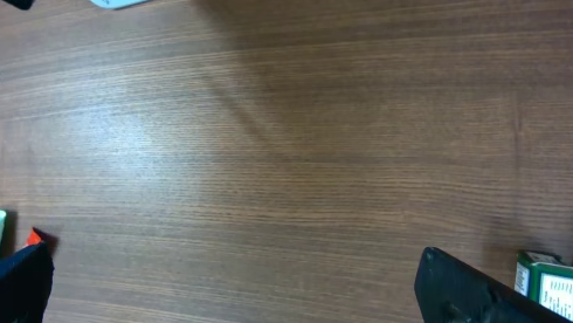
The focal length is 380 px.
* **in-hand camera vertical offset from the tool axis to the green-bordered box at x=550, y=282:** 109 millimeters down
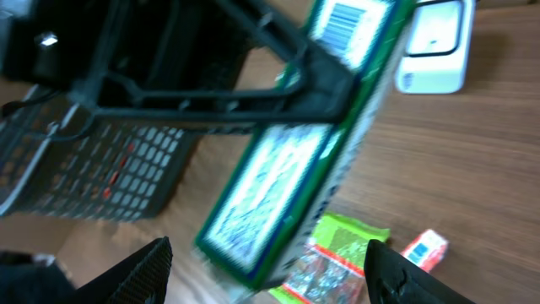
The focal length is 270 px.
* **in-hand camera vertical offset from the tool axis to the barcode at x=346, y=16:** 74 millimeters up
